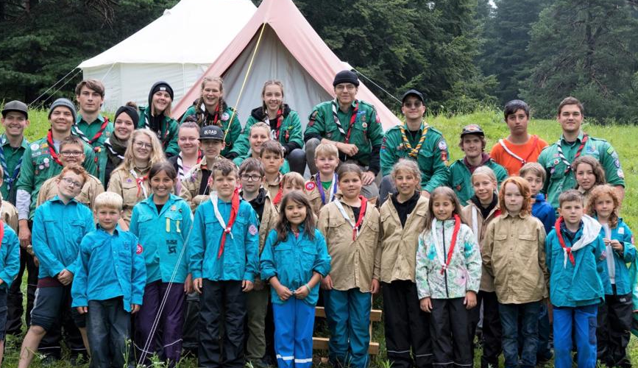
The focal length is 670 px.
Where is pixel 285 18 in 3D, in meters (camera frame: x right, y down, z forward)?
(-0.34, -1.71, 6.95)

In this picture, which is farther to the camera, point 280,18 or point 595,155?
point 280,18

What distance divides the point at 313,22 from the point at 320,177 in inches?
669

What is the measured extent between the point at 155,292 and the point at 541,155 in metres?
2.77

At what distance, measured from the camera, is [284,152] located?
5.07 metres

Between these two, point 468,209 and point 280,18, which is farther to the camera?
point 280,18

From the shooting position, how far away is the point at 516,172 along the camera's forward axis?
4847mm

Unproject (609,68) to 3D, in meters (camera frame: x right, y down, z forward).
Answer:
(11.79, -4.70, 27.78)

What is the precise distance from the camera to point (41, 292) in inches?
152

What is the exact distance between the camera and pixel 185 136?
15.1 feet

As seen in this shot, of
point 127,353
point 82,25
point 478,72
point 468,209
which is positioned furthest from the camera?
point 478,72

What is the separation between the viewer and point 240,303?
3921mm

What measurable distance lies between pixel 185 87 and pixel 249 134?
24.5 feet

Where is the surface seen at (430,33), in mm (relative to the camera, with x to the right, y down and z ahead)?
(3649, -4915, 22163)

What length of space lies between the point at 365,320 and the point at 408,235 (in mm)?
578

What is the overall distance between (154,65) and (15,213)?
8369 millimetres

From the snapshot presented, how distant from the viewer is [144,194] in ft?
13.9

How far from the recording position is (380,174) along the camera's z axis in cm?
567

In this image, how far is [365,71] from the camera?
19656mm

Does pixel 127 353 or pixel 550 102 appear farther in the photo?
pixel 550 102

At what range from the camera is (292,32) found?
6.90 m

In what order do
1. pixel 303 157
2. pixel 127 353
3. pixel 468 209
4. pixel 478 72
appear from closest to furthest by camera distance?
pixel 127 353, pixel 468 209, pixel 303 157, pixel 478 72

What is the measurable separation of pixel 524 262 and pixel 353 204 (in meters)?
1.06
